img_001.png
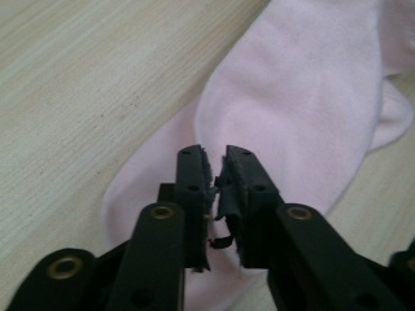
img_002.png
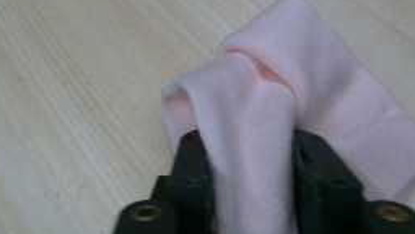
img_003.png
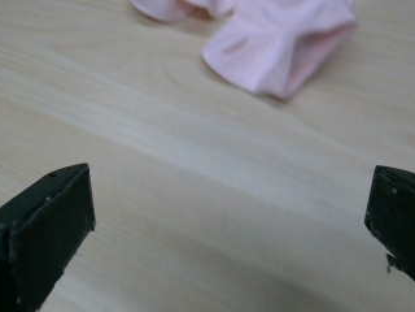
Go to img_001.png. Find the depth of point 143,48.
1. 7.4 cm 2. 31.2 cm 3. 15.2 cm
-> 3. 15.2 cm
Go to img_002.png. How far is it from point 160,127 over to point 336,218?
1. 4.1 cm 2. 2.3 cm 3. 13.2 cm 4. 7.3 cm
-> 4. 7.3 cm
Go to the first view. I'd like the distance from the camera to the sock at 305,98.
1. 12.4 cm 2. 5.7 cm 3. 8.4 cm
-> 1. 12.4 cm
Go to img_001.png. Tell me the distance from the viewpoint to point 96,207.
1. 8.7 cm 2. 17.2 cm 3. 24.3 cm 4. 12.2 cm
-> 4. 12.2 cm
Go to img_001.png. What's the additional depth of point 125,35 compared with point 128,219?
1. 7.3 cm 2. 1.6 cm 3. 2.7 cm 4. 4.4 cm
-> 4. 4.4 cm
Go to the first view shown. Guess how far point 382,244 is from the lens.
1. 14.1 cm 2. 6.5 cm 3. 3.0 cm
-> 1. 14.1 cm
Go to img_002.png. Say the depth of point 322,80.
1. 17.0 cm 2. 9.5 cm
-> 2. 9.5 cm
